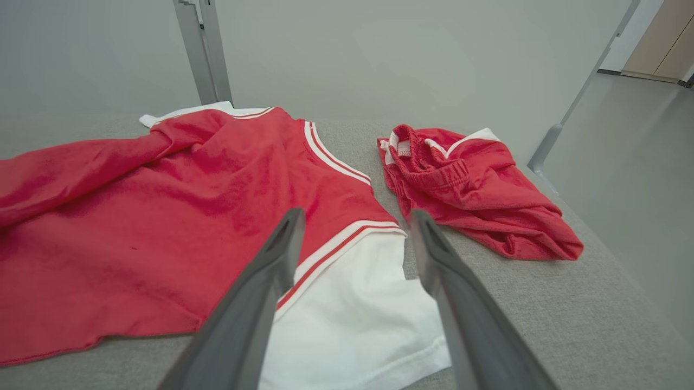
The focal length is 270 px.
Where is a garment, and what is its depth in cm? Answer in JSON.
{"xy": [454, 176], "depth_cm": 21.2}
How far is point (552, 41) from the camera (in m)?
0.634
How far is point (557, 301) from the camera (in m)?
0.204
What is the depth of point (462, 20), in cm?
58.8
